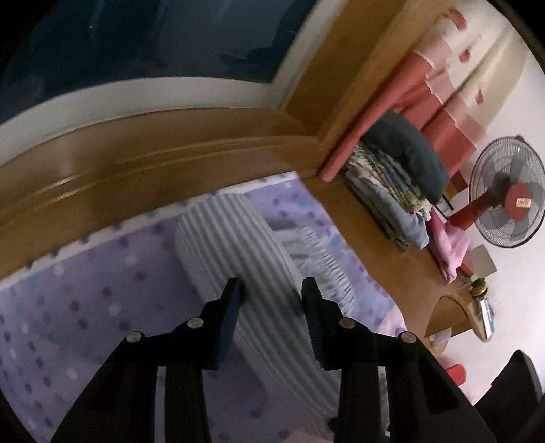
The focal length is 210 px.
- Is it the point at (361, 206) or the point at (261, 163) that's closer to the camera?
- The point at (261, 163)
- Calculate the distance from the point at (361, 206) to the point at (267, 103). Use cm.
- About 30 centimetres
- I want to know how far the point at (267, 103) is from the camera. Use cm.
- About 33 centimetres
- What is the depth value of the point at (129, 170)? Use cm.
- About 16 centimetres
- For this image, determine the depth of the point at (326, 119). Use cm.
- About 31 centimetres
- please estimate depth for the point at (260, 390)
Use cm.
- About 16 centimetres
